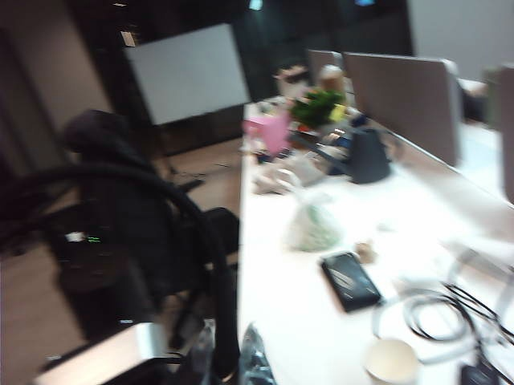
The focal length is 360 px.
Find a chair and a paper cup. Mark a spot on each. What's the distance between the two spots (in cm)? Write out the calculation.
Chair: pixel (121, 208), depth ~ 154.0 cm
Paper cup: pixel (392, 361), depth ~ 49.9 cm
Difference in the image plane ~ 78.3 cm
Depth difference = 154.0 - 49.9 = 104.1 cm
Straight-line distance = sqrt(difference in the image plane**2 + depth difference**2) = sqrt(78.3**2 + 104.1**2) = 130.3 cm
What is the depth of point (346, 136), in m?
1.427
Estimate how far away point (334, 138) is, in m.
1.446
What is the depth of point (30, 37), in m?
4.372
